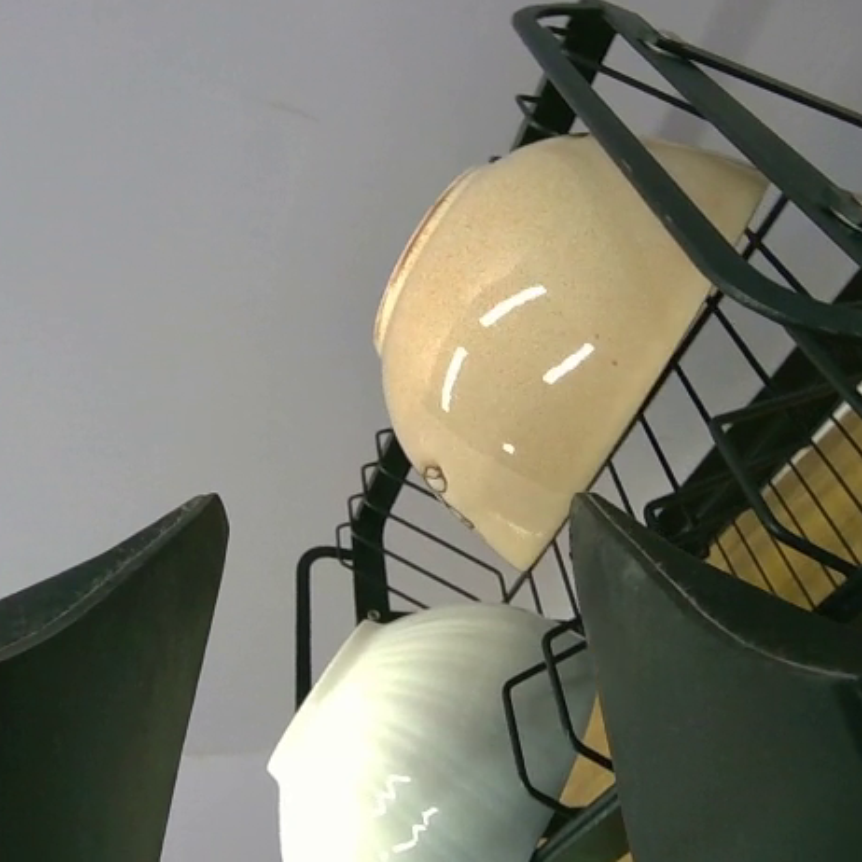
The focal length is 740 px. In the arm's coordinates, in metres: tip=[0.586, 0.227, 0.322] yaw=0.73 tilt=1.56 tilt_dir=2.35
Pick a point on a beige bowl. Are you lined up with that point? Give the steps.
Beige bowl: pixel (560, 331)
Going straight down, the gripper lands at: (529, 536)
Error right in the image: about 0.035 m
Error up in the image: about 0.026 m
Image right, in the arm's axes = (cos(yaw), sin(yaw)) = (cos(0.73), sin(0.73)) = (0.745, 0.667)
Image up, in the arm's axes = (-sin(yaw), cos(yaw)) = (-0.667, 0.745)
Move = error right * image right + error up * image up = 0.035 * (0.745, 0.667) + 0.026 * (-0.667, 0.745) = (0.009, 0.043) m
New position = tip + move = (0.586, 0.227) + (0.009, 0.043) = (0.595, 0.270) m
Distance to move = sqrt(0.009^2 + 0.043^2) = 0.044 m
Lined up (within 0.02 m)? 0.044 >= 0.02, so no
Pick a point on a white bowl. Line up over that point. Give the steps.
White bowl: pixel (420, 750)
Going straight down, the gripper lands at: (529, 536)
Error right in the image: about -0.060 m
Error up in the image: about -0.031 m
Image right, in the arm's axes = (cos(yaw), sin(yaw)) = (cos(0.73), sin(0.73)) = (0.745, 0.667)
Image up, in the arm's axes = (-sin(yaw), cos(yaw)) = (-0.667, 0.745)
Move = error right * image right + error up * image up = -0.060 * (0.745, 0.667) + (-0.031) * (-0.667, 0.745) = (-0.024, -0.063) m
New position = tip + move = (0.586, 0.227) + (-0.024, -0.063) = (0.562, 0.164) m
Distance to move = sqrt((-0.024)^2 + (-0.063)^2) = 0.067 m
Lined up before moving (within 0.02 m)? 0.067 >= 0.02, so no
